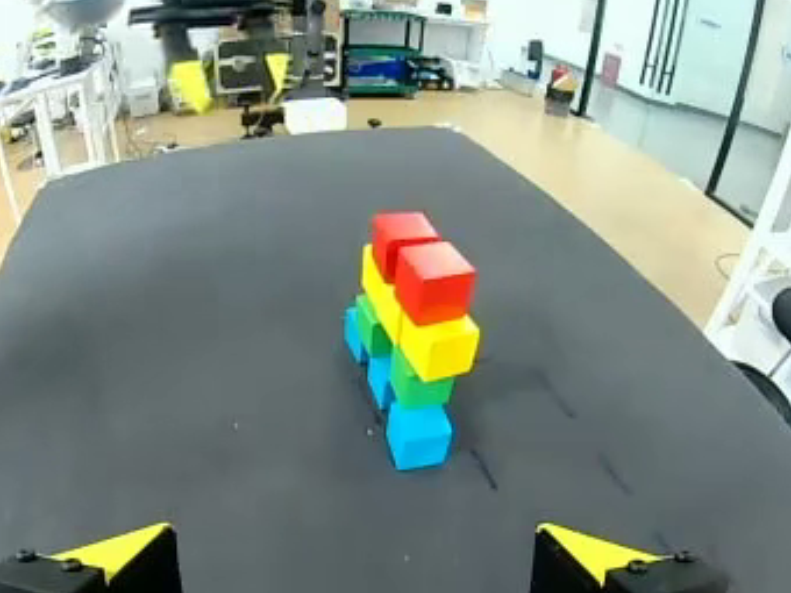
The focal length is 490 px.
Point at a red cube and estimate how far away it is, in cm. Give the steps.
Location: (433, 273)
Opposite edges: (436, 243), (436, 322)
Size in the image = 322 - 243 = 79 px
Real size ≈ 4.1 cm
Depth = focal length · real size / size in the image = 490 · 4.1 / 79 = 25.4 cm
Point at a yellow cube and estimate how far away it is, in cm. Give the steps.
Location: (438, 352)
Opposite edges: (398, 345), (475, 350)
Size in the image = √((475 - 398)² + (350 - 345)²) = 77 px
Real size ≈ 4.1 cm
Depth = focal length · real size / size in the image = 490 · 4.1 / 77 = 26.1 cm
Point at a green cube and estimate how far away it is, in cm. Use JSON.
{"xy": [417, 394], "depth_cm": 27.6}
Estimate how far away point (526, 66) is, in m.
4.197
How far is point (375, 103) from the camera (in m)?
3.477
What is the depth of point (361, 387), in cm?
33.9
